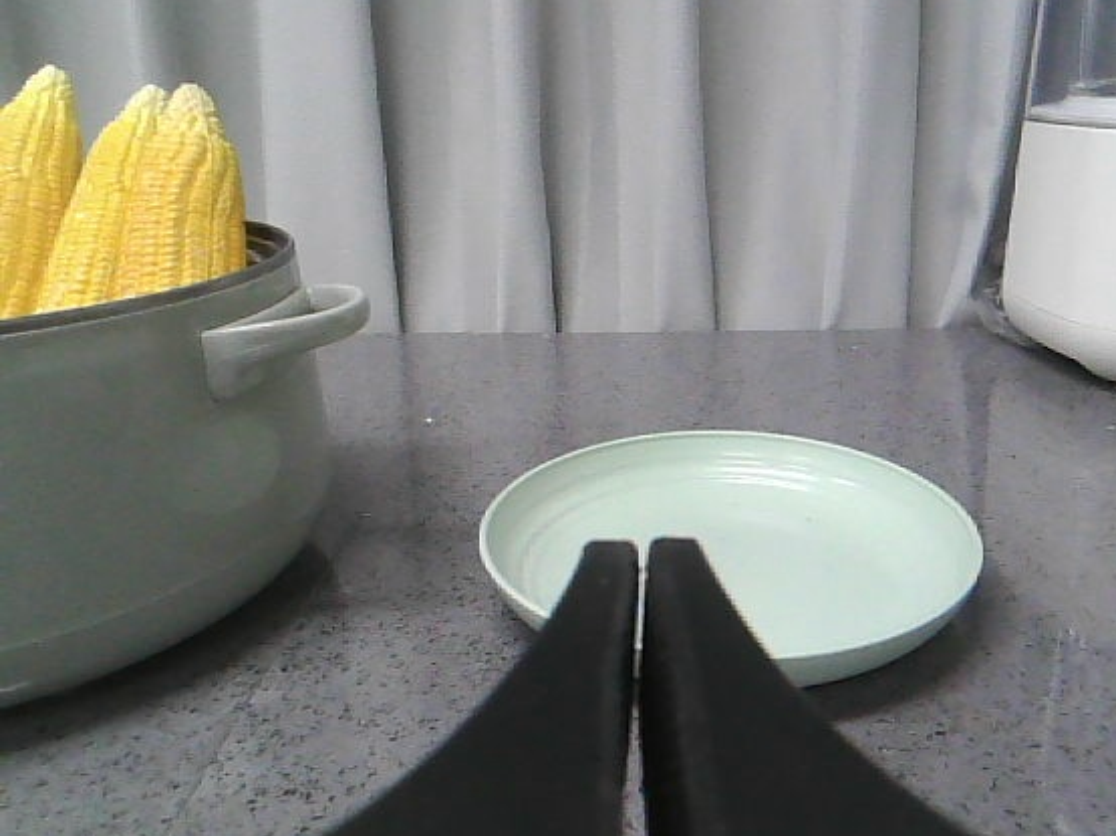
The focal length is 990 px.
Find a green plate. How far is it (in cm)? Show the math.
Position in the image: (843, 556)
Edge pixels: (500, 494), (966, 597)
Apparent size = √((966 − 500)² + (597 − 494)²) = 477 px
True size ≈ 19.6 cm
Distance from the camera = focal length × true size ÷ apparent size = 990 × 19.6 ÷ 477 = 40.7 cm
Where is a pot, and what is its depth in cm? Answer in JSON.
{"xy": [164, 420], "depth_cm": 32.5}
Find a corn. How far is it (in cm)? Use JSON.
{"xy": [37, 123], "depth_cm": 45.6}
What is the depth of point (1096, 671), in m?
0.35
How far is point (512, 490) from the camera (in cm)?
43.8
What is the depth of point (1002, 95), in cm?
74.1
